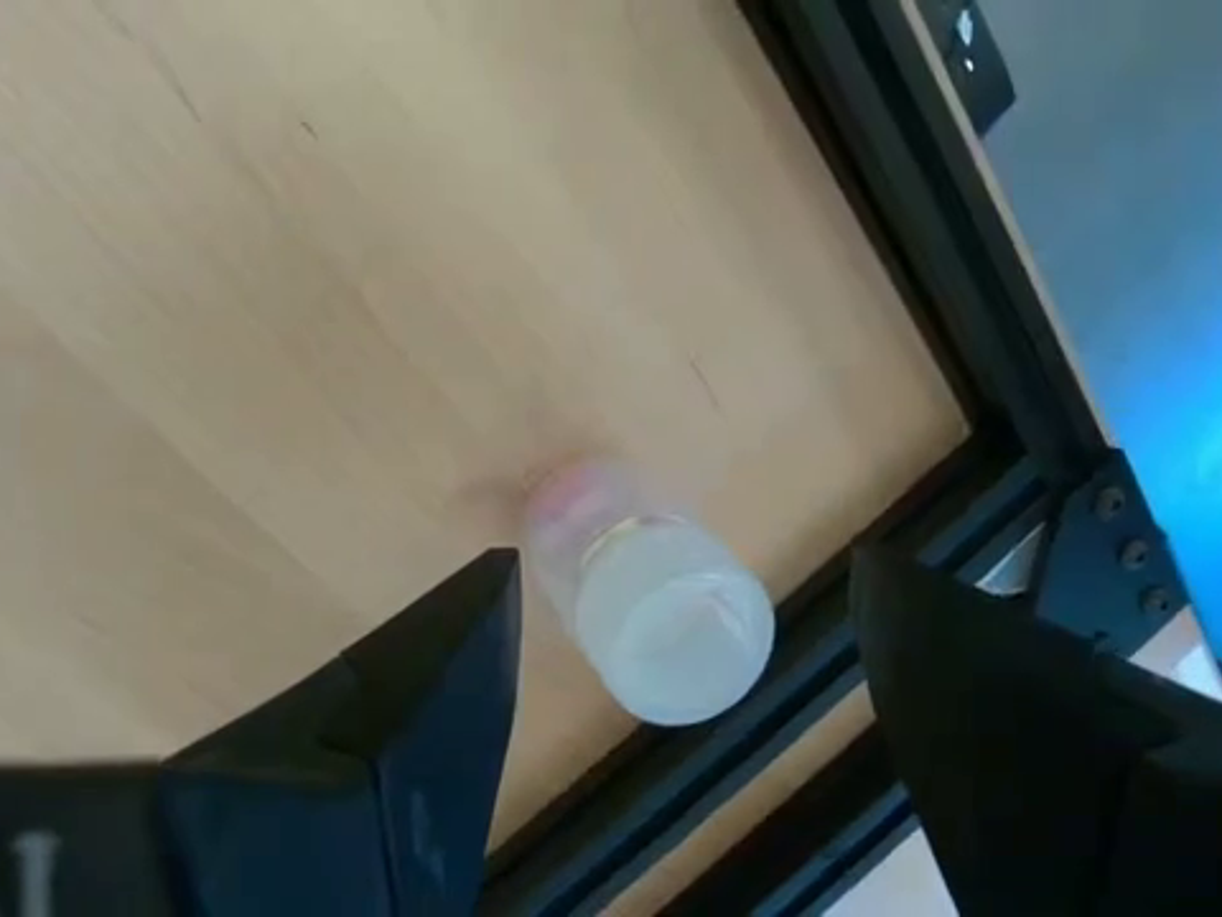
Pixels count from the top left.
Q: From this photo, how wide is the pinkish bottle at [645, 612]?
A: A grasp on the pinkish bottle at [645, 612] requires a jaw opening of about 3.0 centimetres.
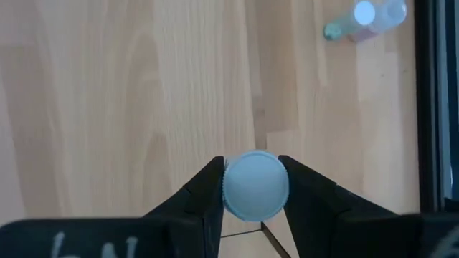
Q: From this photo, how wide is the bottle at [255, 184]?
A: A grasp on the bottle at [255, 184] requires a jaw opening of about 2.4 centimetres.
